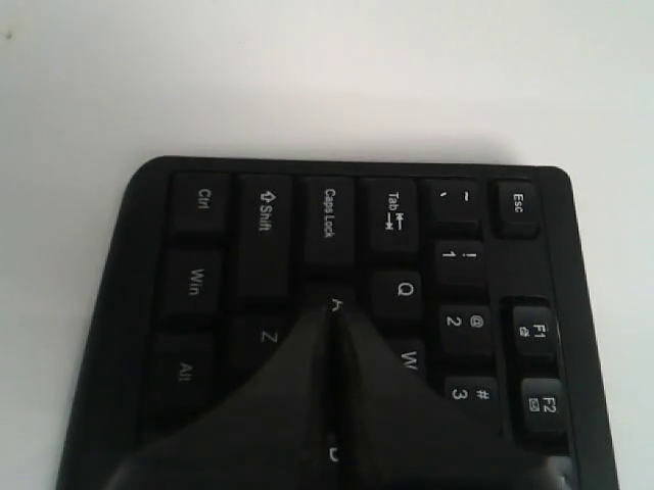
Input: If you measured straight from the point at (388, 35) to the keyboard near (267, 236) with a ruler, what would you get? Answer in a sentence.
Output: The real-world distance between the point at (388, 35) and the keyboard near (267, 236) is approximately 9.8 cm.
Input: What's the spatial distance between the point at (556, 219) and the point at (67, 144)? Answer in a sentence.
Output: The Euclidean distance from the point at (556, 219) to the point at (67, 144) measures 15.8 cm.
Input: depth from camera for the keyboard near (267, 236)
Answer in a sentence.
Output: From the viewpoint of this photo, the keyboard near (267, 236) is 14.4 cm away.
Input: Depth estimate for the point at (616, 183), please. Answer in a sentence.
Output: From where the picture was taken, the point at (616, 183) is about 17.9 cm away.
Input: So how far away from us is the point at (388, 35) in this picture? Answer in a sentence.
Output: The point at (388, 35) appears at a camera distance of 19.2 cm.
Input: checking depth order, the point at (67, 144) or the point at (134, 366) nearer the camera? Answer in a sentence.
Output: When the point at (67, 144) and the point at (134, 366) are compared by distance to the camera, the closer is the point at (134, 366).
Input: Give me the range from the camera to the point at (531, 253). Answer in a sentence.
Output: The distance between the lens and the point at (531, 253) is 14.8 cm.
